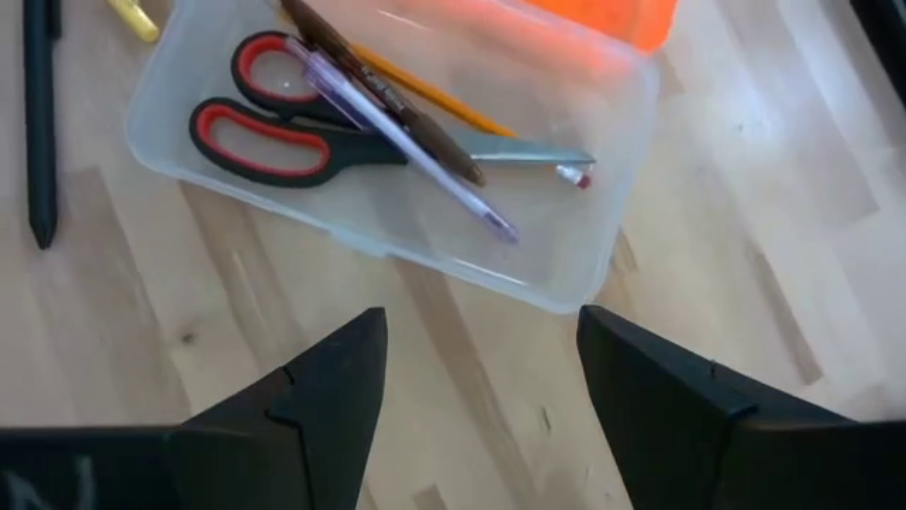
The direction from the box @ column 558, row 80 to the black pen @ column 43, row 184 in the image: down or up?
down
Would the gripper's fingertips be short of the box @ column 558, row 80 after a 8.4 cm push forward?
yep
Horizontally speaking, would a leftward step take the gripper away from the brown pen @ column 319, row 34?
nope
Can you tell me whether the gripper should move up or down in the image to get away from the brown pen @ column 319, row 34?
down
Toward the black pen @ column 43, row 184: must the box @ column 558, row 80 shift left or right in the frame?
left
